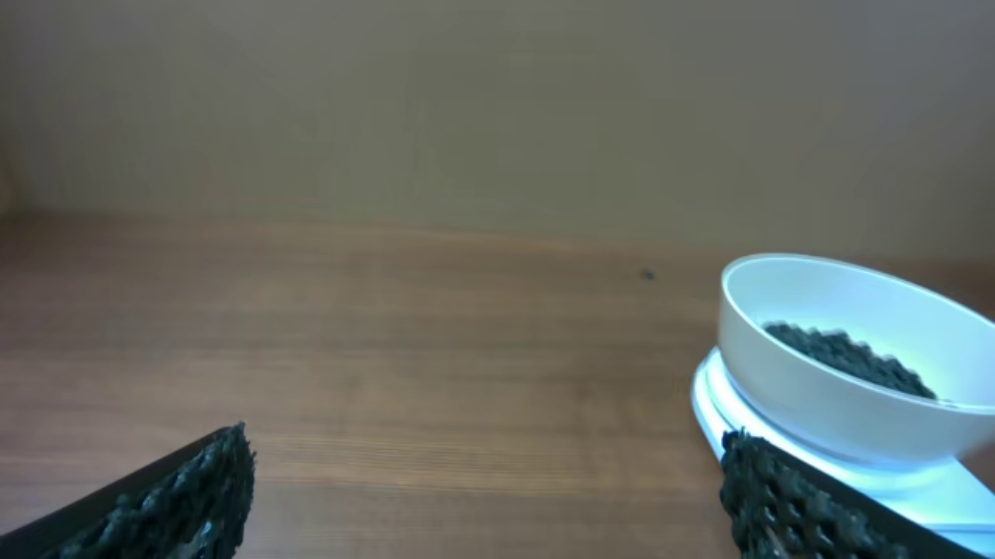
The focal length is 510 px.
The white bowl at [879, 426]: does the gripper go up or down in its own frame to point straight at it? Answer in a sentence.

For pointing at the white bowl at [879, 426], the required vertical shift in gripper coordinates is down.

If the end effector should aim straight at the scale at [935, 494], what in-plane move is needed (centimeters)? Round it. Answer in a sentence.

Getting the TCP in line with the scale at [935, 494] takes 25 centimeters to the right and 17 centimeters down.

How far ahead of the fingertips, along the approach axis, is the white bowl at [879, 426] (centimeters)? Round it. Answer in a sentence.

The remaining forward travel before the fingers are even with the white bowl at [879, 426] is 12 centimeters.

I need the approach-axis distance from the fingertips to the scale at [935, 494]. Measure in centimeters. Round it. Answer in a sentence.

Ignoring sideways offset, the scale at [935, 494] is ahead of the fingertips along the gripper's pointing direction by 14 centimeters.

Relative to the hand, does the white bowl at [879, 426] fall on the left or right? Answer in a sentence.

To bring the tool in line with the white bowl at [879, 426], nudge it right.

